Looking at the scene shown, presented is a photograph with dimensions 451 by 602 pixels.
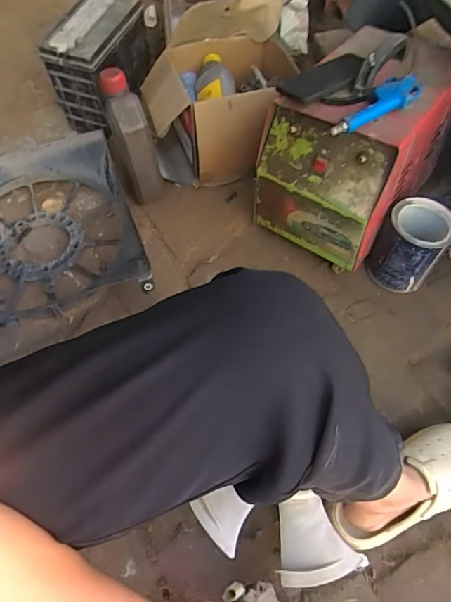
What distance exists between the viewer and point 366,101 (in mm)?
640

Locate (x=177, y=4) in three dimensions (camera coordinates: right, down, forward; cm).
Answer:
(-13.4, -82.5, 124.7)

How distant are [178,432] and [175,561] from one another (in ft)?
1.494

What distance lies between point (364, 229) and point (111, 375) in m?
0.539

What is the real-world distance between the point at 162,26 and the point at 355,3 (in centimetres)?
52.3

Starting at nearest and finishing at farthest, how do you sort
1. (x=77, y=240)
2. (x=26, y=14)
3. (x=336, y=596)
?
(x=336, y=596), (x=77, y=240), (x=26, y=14)

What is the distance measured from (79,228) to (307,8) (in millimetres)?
855

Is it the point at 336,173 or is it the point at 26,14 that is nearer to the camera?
the point at 336,173

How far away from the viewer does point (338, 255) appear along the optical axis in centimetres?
77.5

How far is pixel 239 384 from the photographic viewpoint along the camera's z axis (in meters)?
0.262

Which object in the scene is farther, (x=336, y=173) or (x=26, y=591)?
(x=336, y=173)

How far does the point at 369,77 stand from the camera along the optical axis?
64.7 cm

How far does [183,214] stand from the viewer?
913 millimetres

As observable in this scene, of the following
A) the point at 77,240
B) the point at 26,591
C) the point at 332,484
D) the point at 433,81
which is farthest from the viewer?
the point at 77,240

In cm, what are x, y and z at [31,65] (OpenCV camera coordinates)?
(-52.5, -63.5, 121.0)

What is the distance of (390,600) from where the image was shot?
0.597 meters

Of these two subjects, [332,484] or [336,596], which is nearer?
[332,484]

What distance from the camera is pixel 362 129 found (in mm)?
637

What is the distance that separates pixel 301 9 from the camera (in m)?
1.166

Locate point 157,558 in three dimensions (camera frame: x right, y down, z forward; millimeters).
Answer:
(-95, 358, 624)

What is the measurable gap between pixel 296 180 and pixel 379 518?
50.5 centimetres

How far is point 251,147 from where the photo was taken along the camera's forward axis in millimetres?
879

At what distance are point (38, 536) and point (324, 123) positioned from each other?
0.626 metres
